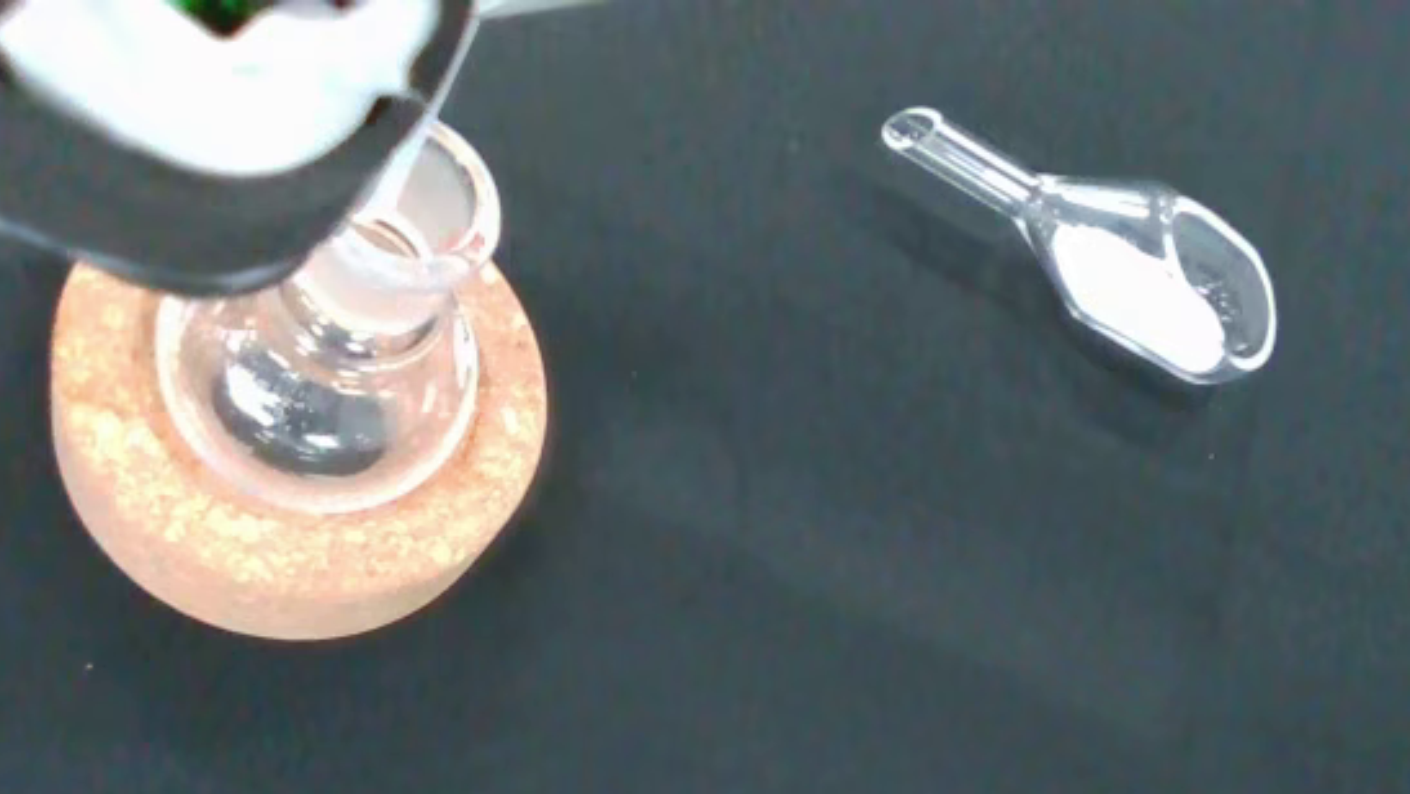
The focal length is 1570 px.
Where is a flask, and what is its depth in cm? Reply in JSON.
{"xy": [318, 364], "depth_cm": 24.4}
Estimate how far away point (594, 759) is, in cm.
29.7
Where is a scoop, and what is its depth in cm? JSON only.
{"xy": [1120, 251], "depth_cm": 37.0}
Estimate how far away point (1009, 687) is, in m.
0.341
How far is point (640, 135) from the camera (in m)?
0.335
